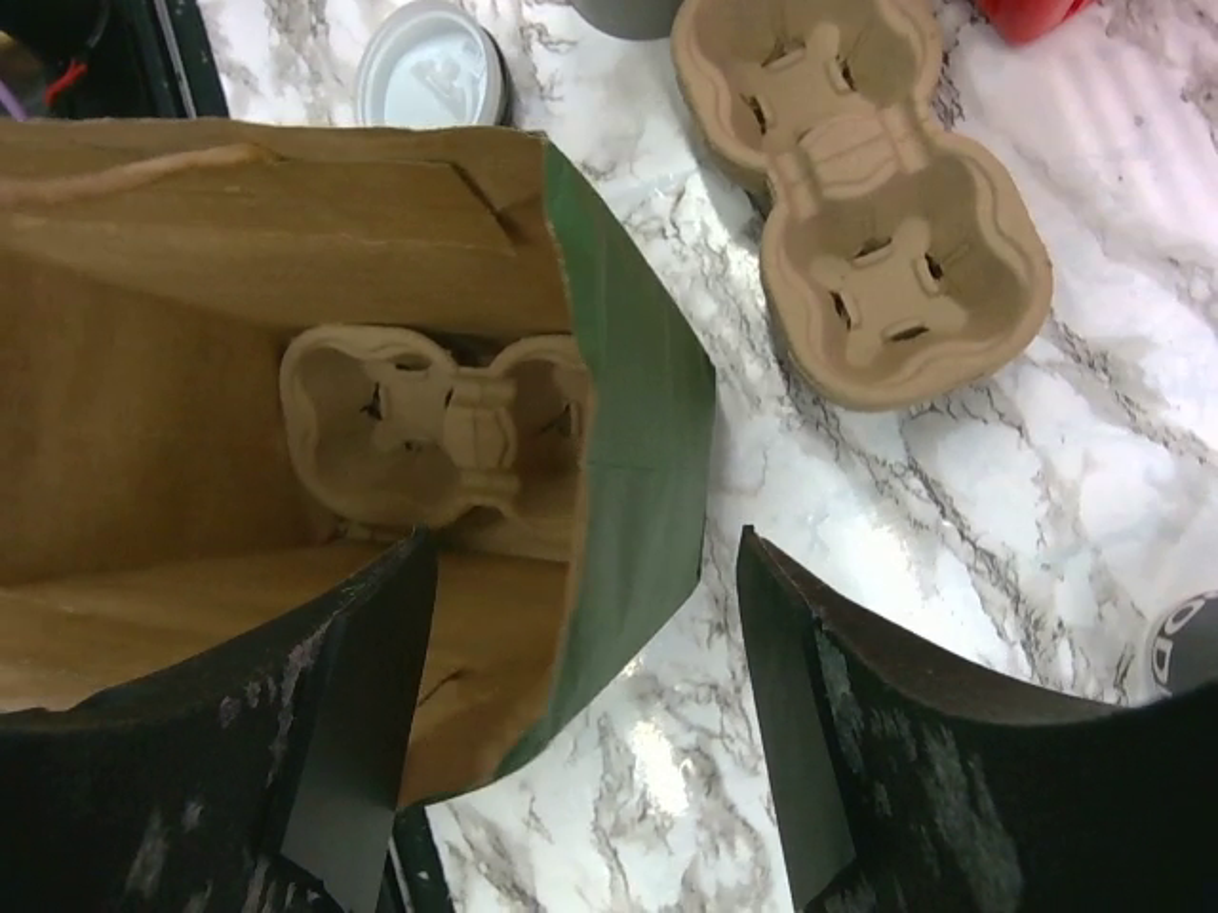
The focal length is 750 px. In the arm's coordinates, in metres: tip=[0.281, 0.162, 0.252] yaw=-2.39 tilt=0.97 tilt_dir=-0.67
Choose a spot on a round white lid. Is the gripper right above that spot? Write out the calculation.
Round white lid: pixel (429, 67)
Where the gripper would land: (704, 536)
Error right in the picture ≈ -0.145 m
Error up in the picture ≈ 0.262 m
Picture right, in the arm's axes = (cos(yaw), sin(yaw)) = (cos(-2.39), sin(-2.39)) = (-0.731, -0.683)
Picture up, in the arm's axes = (-sin(yaw), cos(yaw)) = (0.683, -0.731)
Move = error right × picture right + error up × picture up = -0.145 × (-0.731, -0.683) + 0.262 × (0.683, -0.731) = (0.285, -0.092) m
Goal = tip + move = (0.281, 0.162) + (0.285, -0.092) = (0.566, 0.070) m
Distance to move = √(0.285² + (-0.092)²) = 0.299 m
Lined up (within 0.02 m)? 0.299 ≥ 0.02, so no
